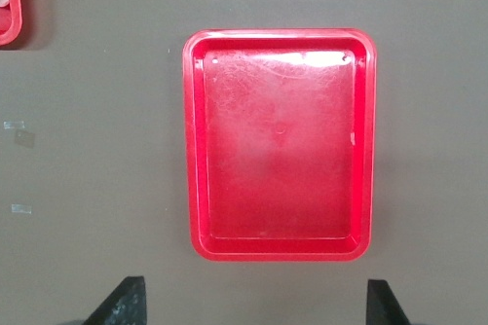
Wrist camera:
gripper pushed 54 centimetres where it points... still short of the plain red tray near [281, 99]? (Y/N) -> N
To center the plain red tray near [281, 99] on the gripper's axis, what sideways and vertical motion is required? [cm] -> 0.9 to the right, 8.8 up
